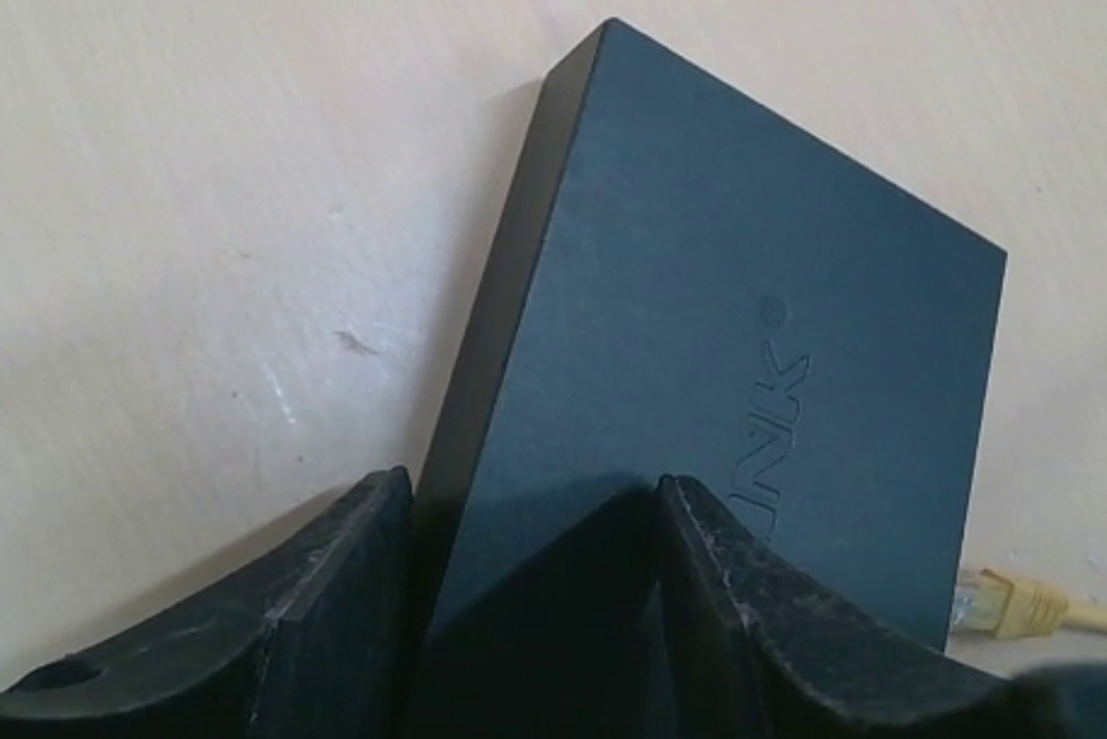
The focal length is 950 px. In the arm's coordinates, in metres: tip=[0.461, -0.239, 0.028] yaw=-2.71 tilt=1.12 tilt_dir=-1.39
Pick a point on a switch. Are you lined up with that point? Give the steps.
Switch: at (759, 330)
Where the gripper would land if it went straight down: (536, 492)
Error right in the picture: about 0.034 m
Error up in the picture: about 0.026 m
Picture right, in the arm's axes = (cos(yaw), sin(yaw)) = (cos(-2.71), sin(-2.71)) = (-0.908, -0.418)
Picture up, in the arm's axes = (-sin(yaw), cos(yaw)) = (0.418, -0.908)
Move = error right * picture right + error up * picture up = 0.034 * (-0.908, -0.418) + 0.026 * (0.418, -0.908) = (-0.020, -0.038) m
New position = tip + move = (0.461, -0.239) + (-0.020, -0.038) = (0.441, -0.277) m
Distance to move = sqrt((-0.020)^2 + (-0.038)^2) = 0.043 m
Lined up (within 0.02 m)? 0.043 >= 0.02, so no
